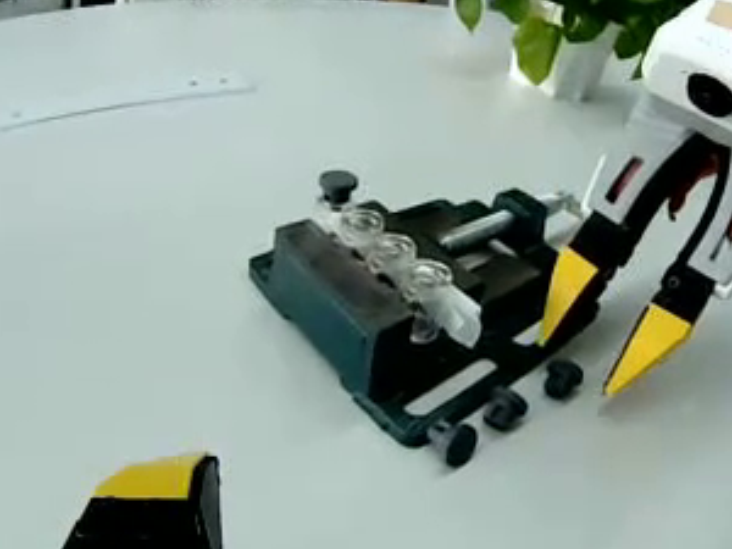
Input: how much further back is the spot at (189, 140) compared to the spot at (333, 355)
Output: How much farther the spot at (189, 140) is than the spot at (333, 355) from the camera: 7.2in.
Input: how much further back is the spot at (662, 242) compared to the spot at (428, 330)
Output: How much farther the spot at (662, 242) is than the spot at (428, 330) from the camera: 5.8in.
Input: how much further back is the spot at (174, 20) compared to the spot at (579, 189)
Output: How much farther the spot at (174, 20) is than the spot at (579, 189) from the camera: 13.0in.
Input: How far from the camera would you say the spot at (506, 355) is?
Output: The distance from the camera to the spot at (506, 355) is 9.4in.
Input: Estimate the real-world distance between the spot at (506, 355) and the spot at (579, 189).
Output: Taking depth into account, the spot at (506, 355) and the spot at (579, 189) are 9.6in apart.
